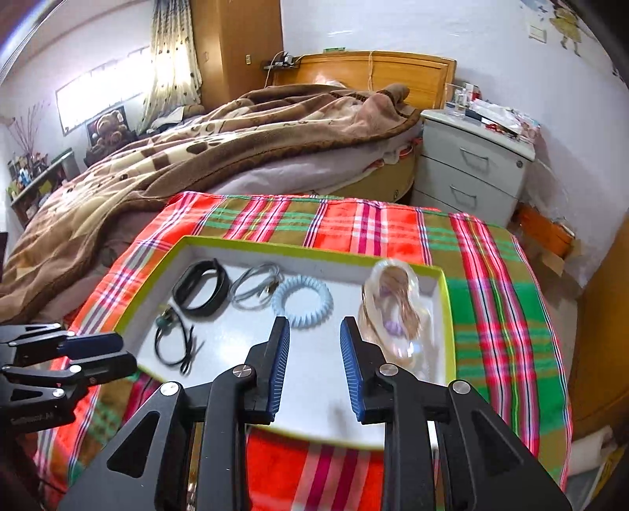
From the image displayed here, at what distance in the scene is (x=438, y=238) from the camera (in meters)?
0.270

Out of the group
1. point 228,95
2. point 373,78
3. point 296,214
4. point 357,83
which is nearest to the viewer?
point 296,214

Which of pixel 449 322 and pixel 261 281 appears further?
pixel 261 281

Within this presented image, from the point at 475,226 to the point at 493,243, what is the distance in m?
0.038

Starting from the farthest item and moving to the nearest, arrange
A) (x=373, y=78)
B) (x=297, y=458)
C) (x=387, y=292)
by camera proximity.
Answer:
(x=373, y=78)
(x=387, y=292)
(x=297, y=458)

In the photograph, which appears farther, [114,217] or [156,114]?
[156,114]

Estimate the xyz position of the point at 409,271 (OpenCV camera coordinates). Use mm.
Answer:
(78, 6, 185)

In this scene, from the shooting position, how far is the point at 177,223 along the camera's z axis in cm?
31.9

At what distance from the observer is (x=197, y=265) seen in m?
0.234

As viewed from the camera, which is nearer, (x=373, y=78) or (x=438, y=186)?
(x=438, y=186)

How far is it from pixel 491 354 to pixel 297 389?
17.0cm

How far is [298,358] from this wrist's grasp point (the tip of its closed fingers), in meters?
0.063

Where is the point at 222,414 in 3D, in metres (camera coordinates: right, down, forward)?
(-0.026, 0.042, 0.056)

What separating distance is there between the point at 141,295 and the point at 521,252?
47.1 cm

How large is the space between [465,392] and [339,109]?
104.7cm

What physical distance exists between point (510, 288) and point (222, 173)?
0.549 meters

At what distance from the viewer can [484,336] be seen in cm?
17.5

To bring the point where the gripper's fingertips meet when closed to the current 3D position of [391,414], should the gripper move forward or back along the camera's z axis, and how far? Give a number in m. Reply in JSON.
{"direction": "back", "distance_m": 0.069}

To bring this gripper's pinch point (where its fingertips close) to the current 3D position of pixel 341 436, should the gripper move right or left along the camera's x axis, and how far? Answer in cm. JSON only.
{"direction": "right", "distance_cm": 1.8}

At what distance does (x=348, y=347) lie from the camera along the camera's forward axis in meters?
0.098

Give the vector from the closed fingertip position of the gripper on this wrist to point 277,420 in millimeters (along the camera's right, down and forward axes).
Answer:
(-26, 74, 15)

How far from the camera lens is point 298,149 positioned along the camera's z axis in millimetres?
522

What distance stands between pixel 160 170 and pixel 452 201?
0.921m

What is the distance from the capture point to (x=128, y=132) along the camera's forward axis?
136.7 centimetres

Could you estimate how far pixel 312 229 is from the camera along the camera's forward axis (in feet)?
0.935

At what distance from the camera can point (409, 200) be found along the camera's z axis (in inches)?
34.04

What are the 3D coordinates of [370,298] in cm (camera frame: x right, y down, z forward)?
(4.2, 2.5, 16.9)
